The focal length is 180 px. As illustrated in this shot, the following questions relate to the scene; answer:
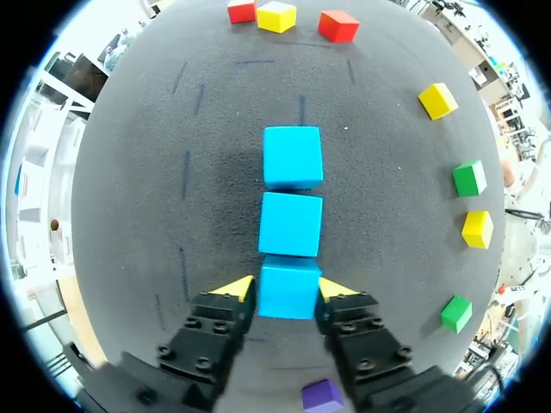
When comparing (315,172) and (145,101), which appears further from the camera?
(145,101)

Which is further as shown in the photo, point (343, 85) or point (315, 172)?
point (343, 85)

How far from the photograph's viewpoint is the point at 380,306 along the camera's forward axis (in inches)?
4.56

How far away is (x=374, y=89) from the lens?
122 mm

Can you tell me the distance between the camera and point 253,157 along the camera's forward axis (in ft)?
0.383

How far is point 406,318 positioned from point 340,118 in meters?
0.184

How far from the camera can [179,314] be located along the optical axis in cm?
11.1

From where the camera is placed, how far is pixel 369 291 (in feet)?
0.380

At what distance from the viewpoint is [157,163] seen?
0.376ft

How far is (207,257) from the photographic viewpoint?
0.373 ft

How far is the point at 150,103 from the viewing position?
0.379 feet

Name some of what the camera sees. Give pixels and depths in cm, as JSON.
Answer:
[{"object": "blue cubes", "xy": [293, 157], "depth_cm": 8.7}]

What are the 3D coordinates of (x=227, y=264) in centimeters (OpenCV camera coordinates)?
(-3.8, 3.6, 11.4)

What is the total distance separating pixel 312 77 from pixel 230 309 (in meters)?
0.170

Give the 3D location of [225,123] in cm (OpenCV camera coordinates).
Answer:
(-4.2, -6.3, 11.7)

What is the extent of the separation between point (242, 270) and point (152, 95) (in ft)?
0.607

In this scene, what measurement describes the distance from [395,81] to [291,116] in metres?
0.127
